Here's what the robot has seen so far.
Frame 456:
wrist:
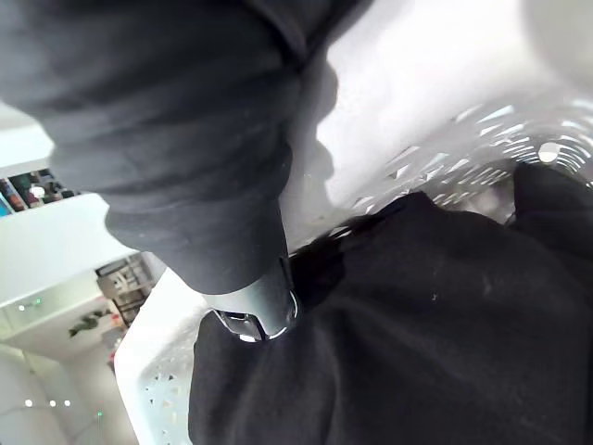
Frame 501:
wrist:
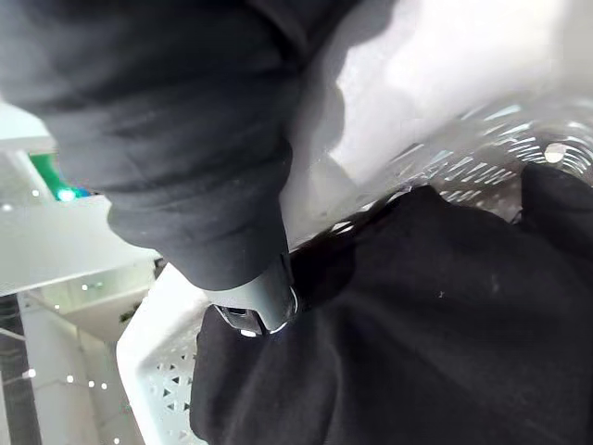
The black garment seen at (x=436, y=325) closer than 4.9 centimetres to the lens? no
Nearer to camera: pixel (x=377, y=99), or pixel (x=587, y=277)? pixel (x=377, y=99)
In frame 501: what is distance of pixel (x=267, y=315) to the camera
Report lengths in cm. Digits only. 9.4
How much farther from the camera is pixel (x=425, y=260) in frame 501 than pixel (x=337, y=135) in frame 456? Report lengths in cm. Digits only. 3.7
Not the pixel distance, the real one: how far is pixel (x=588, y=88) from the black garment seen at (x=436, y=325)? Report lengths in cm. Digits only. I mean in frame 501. 8.5
